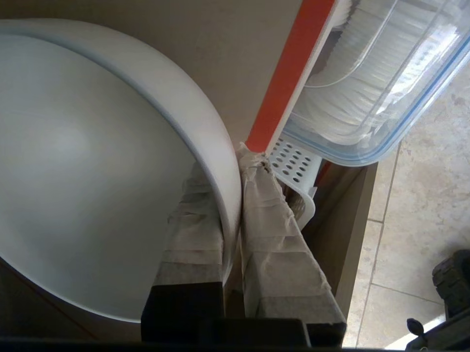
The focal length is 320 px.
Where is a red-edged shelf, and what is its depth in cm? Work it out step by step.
Pixel: (289, 74)
Opposite edges: (275, 68), (306, 80)
Apparent size = sqrt((306 - 275)**2 + (80 - 68)**2) = 33 px
True size ~ 1.2 cm
Distance from the camera = focal length * true size / apparent size = 320 * 1.2 / 33 = 11.6 cm
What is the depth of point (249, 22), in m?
0.11
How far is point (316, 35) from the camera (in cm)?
10.3
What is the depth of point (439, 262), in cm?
64.4
